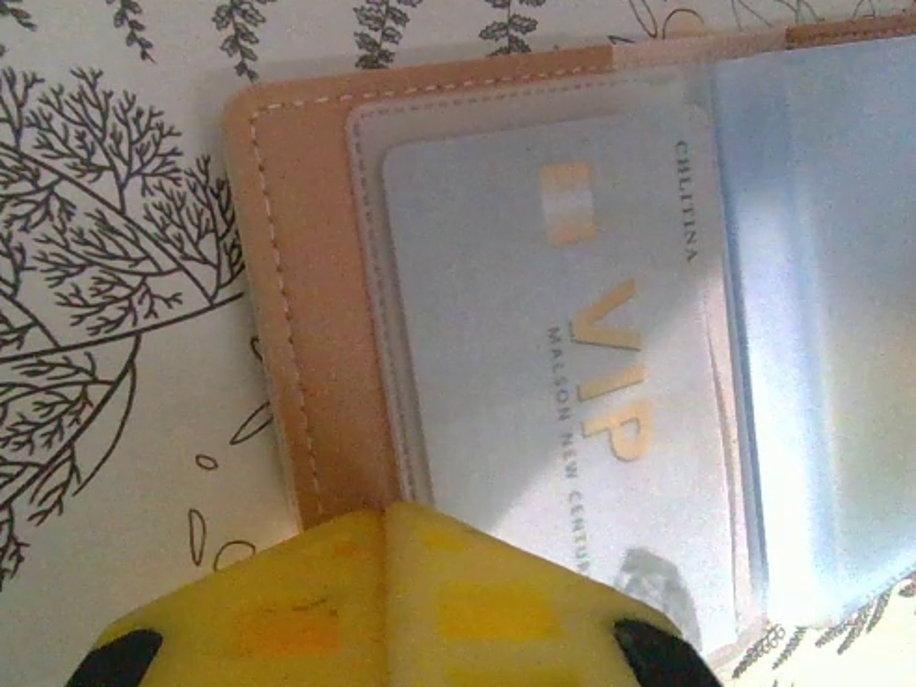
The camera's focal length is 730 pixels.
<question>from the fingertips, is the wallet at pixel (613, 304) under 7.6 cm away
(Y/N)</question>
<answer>Y.</answer>
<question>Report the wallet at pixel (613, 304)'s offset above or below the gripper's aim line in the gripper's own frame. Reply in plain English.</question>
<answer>The up/down offset of the wallet at pixel (613, 304) from the tool axis, in gripper coordinates, is 2.4 cm up.</answer>
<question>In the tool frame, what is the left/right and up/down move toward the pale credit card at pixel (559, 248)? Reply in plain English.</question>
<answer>Aligning the claw with the pale credit card at pixel (559, 248) in the tool frame takes 2.3 cm to the right and 3.2 cm up.</answer>
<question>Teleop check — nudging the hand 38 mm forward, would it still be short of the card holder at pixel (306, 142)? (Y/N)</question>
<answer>N.</answer>
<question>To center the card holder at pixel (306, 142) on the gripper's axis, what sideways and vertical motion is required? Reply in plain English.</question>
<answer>To line the gripper up with the card holder at pixel (306, 142) in its own frame, it should move 1.0 cm to the left and 4.9 cm up.</answer>
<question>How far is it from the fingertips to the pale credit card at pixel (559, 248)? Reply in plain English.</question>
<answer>The distance from the fingertips to the pale credit card at pixel (559, 248) is 4.5 cm.</answer>
